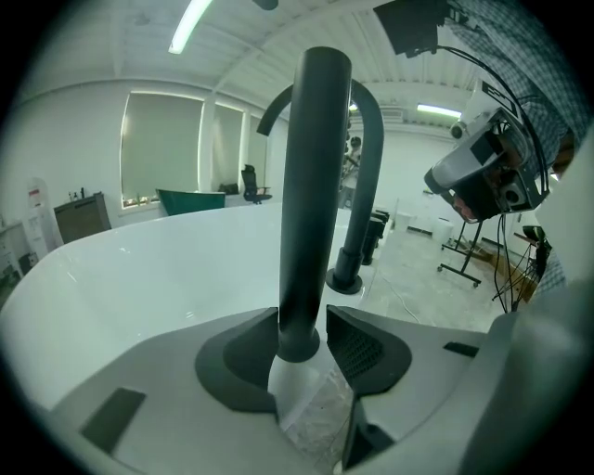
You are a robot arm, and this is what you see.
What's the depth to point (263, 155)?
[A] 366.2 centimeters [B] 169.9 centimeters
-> [A]
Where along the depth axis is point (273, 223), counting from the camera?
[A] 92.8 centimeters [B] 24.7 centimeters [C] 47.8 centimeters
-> [A]
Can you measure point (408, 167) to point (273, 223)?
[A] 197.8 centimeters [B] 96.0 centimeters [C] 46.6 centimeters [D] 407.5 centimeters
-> [D]
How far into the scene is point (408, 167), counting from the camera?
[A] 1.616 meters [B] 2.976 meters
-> [B]
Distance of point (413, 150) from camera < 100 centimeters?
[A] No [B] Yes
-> [A]
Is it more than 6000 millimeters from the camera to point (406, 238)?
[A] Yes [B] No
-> [B]
